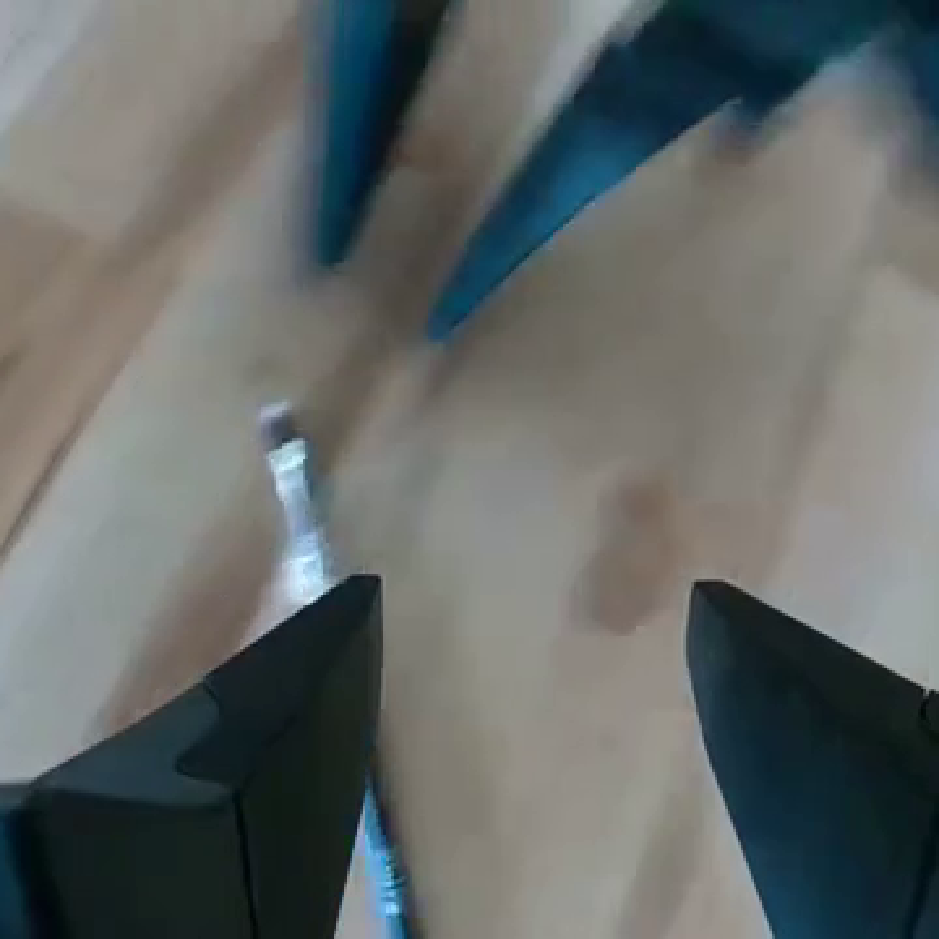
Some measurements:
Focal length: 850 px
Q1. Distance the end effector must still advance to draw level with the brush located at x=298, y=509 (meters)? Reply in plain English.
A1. Ignoring sideways offset, the brush located at x=298, y=509 is ahead of the fingertips along the tool axis by 0.058 m.

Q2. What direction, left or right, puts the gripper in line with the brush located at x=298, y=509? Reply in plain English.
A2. The side of the gripper that the brush located at x=298, y=509 is on is the left.

